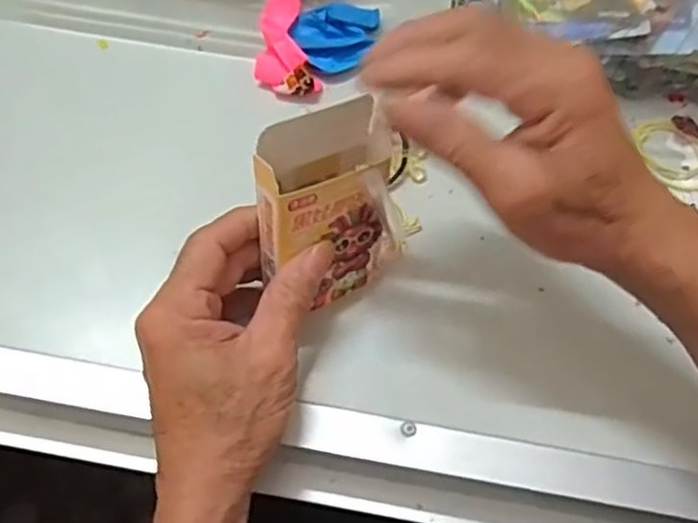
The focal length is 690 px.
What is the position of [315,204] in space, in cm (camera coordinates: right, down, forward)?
(-1.6, -2.8, 33.1)

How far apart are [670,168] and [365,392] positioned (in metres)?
0.254

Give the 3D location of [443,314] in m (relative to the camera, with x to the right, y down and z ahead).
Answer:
(0.056, 0.031, 0.418)

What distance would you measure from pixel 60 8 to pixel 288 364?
0.348 metres

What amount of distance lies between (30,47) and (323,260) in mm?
294

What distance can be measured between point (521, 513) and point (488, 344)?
98 millimetres

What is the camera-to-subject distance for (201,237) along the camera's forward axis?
333 millimetres

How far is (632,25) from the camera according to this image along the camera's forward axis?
0.430m

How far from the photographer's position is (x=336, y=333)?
39.6 cm

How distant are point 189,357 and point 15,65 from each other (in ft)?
0.969

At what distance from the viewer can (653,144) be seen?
468mm

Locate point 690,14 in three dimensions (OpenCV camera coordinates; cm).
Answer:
(22.1, -16.0, 44.1)

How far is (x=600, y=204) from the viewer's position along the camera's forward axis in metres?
0.272

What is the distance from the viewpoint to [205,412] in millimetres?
310

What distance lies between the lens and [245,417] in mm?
315

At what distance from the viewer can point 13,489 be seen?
0.936 meters

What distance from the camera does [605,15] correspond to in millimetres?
429

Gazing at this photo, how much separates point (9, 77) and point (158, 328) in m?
0.272
